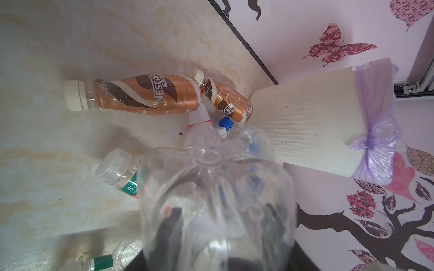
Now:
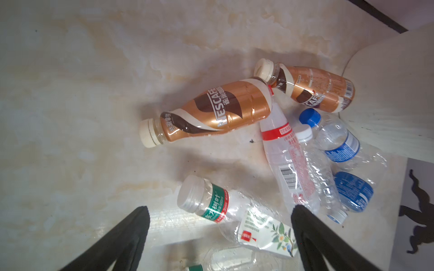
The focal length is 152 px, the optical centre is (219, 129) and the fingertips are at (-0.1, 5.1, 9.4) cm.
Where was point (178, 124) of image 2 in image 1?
[115, 93]
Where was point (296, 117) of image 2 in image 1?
[217, 122]
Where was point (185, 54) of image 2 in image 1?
[130, 40]
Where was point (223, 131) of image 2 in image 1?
[158, 110]
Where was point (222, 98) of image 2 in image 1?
[162, 81]
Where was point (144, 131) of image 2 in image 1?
[72, 90]
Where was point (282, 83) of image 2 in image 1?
[209, 90]
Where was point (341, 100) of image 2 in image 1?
[245, 113]
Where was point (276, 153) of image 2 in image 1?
[201, 142]
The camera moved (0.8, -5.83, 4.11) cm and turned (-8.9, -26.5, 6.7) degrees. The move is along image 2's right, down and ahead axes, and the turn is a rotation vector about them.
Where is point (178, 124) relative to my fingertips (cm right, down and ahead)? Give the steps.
In image 1: (115, 93)
Lens distortion: small
Without the rotation = (115, 93) rotated by (8.9, 26.5, -6.7) degrees = (192, 83)
Disparity in y = 83 - 124 = -41 px
Pixels from centre = 83 - 129 = -46 px
Depth = (focal length * move down - pixels from centre * move ahead) / disparity = (152 * (-5.83) - (-46) * 4.11) / (-41) = (-886.16 - (-189.06)) / (-41) = -697.1 / (-41) = 17.0 cm
Right of the camera = (x - centre x) * depth / focal length = (178 - 219) * 17.0 / 152 = -4.6 cm
Down from the camera = (y - centre y) * depth / focal length = (124 - 129) * 17.0 / 152 = -0.6 cm
From the fingertips = (right, down, depth) - fingertips = (-4.6, -0.6, 17.0) - (-0.1, 5.1, 9.4) = (-4.5, -5.7, 7.6) cm
Between the fingers? no
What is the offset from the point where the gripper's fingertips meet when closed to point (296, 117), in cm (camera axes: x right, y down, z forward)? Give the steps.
In image 1: (217, 122)
Lens distortion: small
Without the rotation = (217, 122) rotated by (8.9, 26.5, -6.7) degrees = (291, 91)
Disparity in y = 91 - 117 = -26 px
Pixels from centre = 91 - 129 = -38 px
Depth = (focal length * move down - pixels from centre * move ahead) / disparity = (152 * (-5.83) - (-38) * 4.11) / (-26) = (-886.16 - (-156.18)) / (-26) = -729.98 / (-26) = 28.1 cm
Right of the camera = (x - centre x) * depth / focal length = (296 - 219) * 28.1 / 152 = 14.2 cm
Down from the camera = (y - centre y) * depth / focal length = (117 - 129) * 28.1 / 152 = -2.2 cm
From the fingertips = (right, down, depth) - fingertips = (14.2, -2.2, 28.1) - (-0.1, 5.1, 9.4) = (14.3, -7.3, 18.7) cm
Between the fingers? no
